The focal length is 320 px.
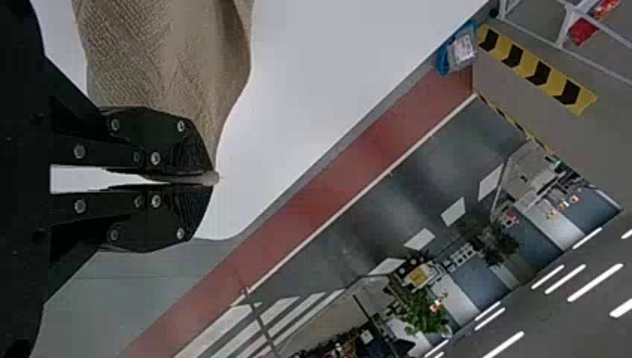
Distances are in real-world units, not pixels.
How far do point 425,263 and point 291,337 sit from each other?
4.06 meters

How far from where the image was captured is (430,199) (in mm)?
4826

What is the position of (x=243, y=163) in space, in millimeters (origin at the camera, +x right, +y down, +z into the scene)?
(-107, -20, 449)

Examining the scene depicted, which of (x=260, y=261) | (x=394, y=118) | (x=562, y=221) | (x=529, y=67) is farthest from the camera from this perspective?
(x=562, y=221)

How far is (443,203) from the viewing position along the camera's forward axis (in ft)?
18.56

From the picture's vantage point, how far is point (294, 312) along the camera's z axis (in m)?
5.28

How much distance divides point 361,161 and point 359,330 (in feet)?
35.55

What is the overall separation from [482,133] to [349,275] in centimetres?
316.1

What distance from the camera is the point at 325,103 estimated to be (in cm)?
45.6

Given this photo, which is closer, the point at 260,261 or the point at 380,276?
the point at 260,261

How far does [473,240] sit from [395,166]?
491.10 inches

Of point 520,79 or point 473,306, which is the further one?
point 473,306

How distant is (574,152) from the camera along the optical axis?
2.12 metres

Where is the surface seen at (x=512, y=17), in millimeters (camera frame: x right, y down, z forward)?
(1188, -998, 1993)

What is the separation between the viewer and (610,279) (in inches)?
241.63

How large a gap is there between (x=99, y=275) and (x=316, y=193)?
1.47 meters

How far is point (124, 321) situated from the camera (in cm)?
230.0

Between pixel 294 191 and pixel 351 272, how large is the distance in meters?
3.66

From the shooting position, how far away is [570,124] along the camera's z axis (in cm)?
194.2

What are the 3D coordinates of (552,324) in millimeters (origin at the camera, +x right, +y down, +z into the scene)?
(4439, 2818, 6151)

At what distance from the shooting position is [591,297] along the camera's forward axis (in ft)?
19.75

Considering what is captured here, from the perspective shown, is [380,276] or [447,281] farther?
[447,281]

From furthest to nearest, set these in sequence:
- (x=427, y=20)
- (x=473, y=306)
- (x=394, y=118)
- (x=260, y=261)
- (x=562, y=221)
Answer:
(x=473, y=306), (x=562, y=221), (x=260, y=261), (x=394, y=118), (x=427, y=20)
